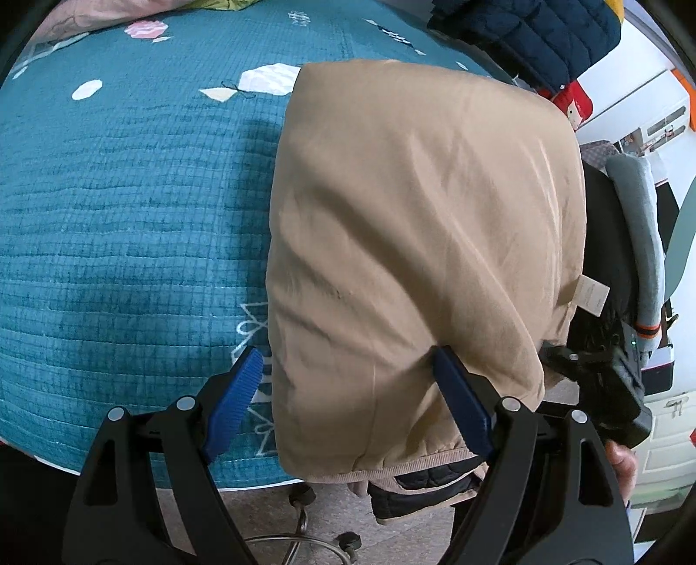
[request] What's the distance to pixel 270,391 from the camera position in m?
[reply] 0.149
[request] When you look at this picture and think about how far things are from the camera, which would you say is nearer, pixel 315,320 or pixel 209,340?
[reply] pixel 315,320
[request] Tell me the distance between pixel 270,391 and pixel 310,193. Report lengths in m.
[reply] 0.117
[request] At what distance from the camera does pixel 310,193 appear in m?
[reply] 0.113
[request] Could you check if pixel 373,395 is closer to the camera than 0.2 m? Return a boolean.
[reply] True
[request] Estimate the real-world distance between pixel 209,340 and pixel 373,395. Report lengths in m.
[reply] 0.103
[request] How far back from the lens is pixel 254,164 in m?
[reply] 0.187
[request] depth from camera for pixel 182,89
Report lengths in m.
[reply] 0.174
